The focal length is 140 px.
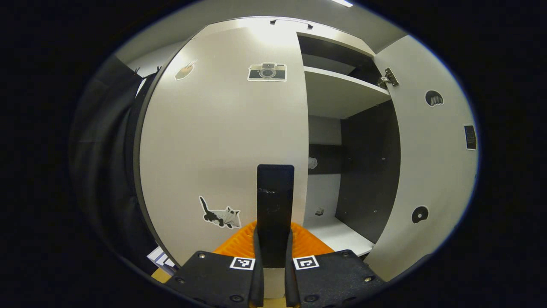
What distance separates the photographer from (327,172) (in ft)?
1.600

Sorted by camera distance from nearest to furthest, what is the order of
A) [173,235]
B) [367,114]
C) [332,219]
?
[173,235], [367,114], [332,219]

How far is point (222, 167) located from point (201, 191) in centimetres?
4.7

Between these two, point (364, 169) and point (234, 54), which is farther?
point (364, 169)

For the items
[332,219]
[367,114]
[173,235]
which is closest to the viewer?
[173,235]

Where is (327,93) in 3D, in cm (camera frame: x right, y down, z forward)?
(13.1, -17.0, 27.3)

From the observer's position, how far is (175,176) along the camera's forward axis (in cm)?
15.0

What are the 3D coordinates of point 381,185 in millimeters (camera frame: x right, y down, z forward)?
(286, 87, 266)

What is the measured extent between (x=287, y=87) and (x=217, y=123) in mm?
106

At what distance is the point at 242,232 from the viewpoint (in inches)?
4.32

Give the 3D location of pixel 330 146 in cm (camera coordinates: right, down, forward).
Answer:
(22.1, -4.0, 48.4)

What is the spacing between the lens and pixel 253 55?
0.530 feet

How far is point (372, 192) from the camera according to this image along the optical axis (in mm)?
299

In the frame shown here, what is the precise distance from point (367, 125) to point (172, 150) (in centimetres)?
46.3

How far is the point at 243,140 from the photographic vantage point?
0.156m

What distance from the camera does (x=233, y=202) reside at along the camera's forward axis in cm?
15.3

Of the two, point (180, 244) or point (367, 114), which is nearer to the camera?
point (180, 244)

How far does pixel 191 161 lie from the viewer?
0.498 ft

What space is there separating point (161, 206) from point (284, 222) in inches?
7.38

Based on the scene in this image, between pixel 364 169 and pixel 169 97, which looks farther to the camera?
pixel 364 169

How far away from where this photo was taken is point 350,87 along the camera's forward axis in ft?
0.741

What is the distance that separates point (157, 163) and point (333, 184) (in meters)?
0.548

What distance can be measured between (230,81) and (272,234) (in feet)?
0.717
